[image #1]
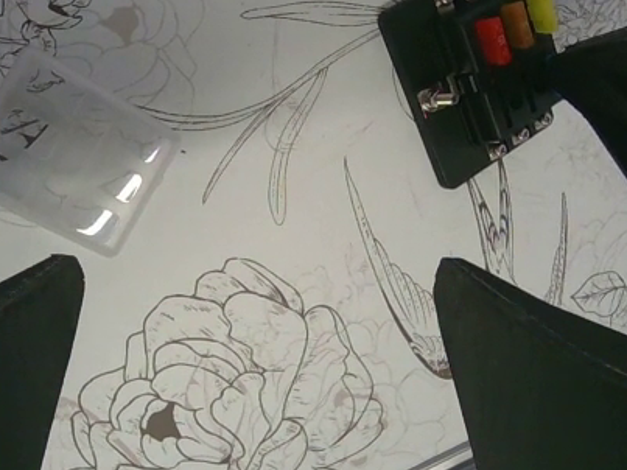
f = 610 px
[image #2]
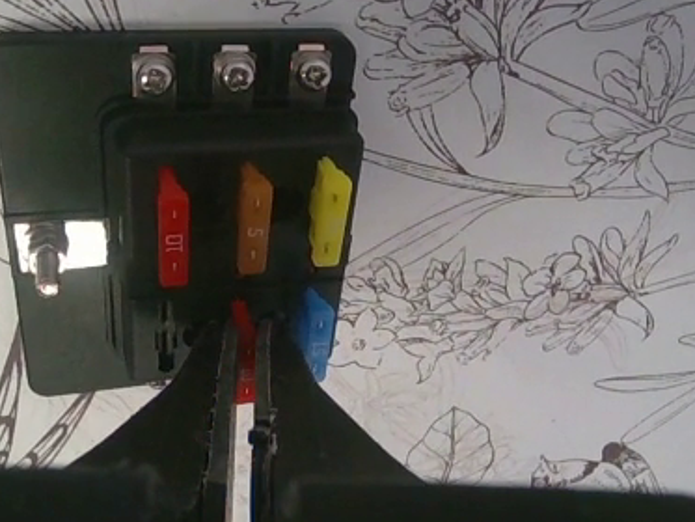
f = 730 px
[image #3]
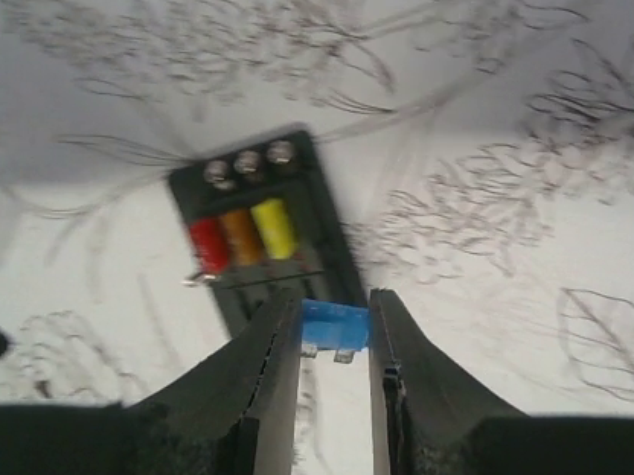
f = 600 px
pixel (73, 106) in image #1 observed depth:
20.4 centimetres
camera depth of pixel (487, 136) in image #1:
27.1 centimetres
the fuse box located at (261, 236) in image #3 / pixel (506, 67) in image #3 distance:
9.7 centimetres
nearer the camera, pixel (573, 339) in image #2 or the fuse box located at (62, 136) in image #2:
the fuse box located at (62, 136) in image #2
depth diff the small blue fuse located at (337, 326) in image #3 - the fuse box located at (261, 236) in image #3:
-5.7 centimetres
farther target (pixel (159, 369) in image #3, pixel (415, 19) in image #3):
pixel (159, 369) in image #3
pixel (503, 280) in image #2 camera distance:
20.3 centimetres
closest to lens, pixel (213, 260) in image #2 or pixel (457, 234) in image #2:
pixel (213, 260) in image #2
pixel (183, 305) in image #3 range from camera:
27.5 centimetres
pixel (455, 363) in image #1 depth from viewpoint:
14.2 centimetres
